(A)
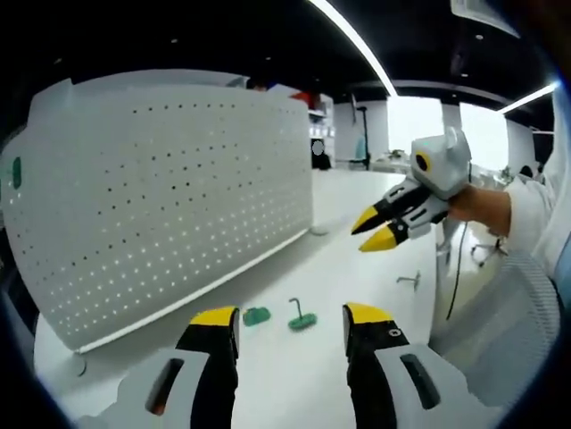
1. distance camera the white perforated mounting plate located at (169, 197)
249 millimeters
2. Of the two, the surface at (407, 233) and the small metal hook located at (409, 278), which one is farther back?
The small metal hook located at (409, 278)
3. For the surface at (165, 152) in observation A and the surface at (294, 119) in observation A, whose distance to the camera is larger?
The surface at (294, 119) in observation A
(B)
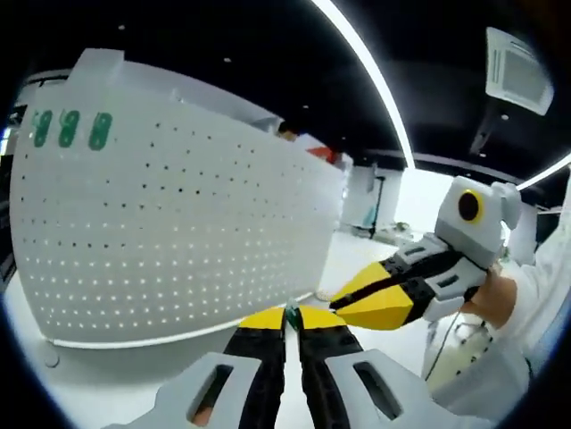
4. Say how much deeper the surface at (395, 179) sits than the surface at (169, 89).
3216 millimeters
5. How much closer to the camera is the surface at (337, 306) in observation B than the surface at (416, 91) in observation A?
3249 millimeters
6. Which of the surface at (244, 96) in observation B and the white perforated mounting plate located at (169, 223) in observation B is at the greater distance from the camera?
The surface at (244, 96) in observation B
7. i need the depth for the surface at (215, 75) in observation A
2262 millimeters
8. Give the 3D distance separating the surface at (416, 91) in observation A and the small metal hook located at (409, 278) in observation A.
5705 millimeters
